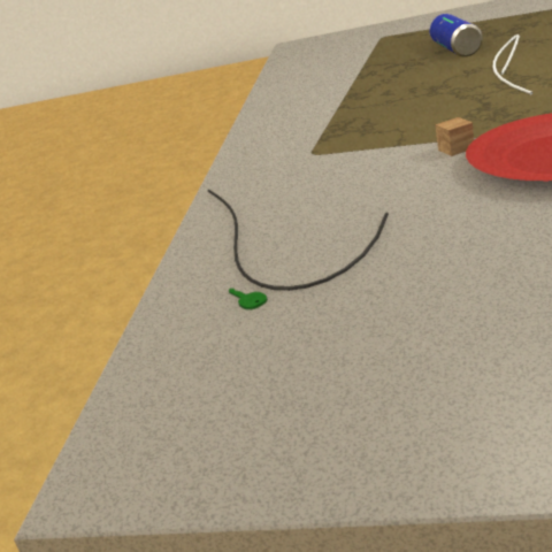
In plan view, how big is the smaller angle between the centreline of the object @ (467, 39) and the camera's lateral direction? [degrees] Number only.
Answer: 84
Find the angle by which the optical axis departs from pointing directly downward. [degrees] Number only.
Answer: 63
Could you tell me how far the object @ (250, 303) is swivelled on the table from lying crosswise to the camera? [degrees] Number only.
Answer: 52
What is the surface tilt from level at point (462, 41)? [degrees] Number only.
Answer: 90
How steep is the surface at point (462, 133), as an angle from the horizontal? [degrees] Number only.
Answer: 90
